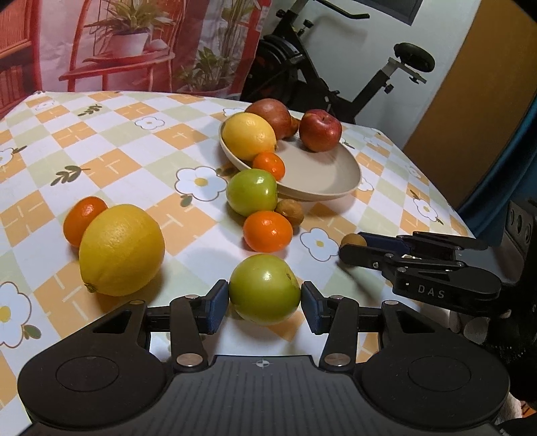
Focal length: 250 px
Wider than 2 cm? I mean the green apple at (263, 285). Answer: yep
So how far away from us is the green apple at (263, 285) in this picture? Report lengths in centimeters. Use a full sentence. Answer: Relative to the camera, the green apple at (263, 285) sits at a depth of 13.5 cm.
Work out how far the yellow lemon at (121, 246) is from the camera's viewpoint. Report lengths in centimeters. Use a full sentence. Answer: The camera's distance to the yellow lemon at (121, 246) comes out to 12.9 cm.
Give the depth of the small orange fruit at (267, 232) relative to the camera. Report lengths in centimeters. Use a full sentence. Answer: The camera depth at the small orange fruit at (267, 232) is 19.7 cm.
